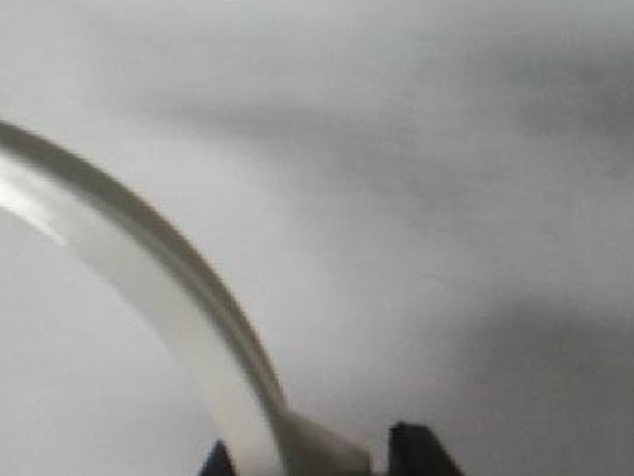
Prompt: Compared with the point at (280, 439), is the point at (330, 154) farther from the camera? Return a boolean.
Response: True

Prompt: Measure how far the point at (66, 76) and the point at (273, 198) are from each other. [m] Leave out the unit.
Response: 0.052

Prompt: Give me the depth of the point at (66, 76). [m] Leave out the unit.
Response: 0.190

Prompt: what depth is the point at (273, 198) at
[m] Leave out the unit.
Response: 0.190

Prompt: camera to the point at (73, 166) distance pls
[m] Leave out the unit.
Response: 0.104

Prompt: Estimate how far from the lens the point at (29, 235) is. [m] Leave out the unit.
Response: 0.195

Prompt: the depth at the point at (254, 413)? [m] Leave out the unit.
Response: 0.098

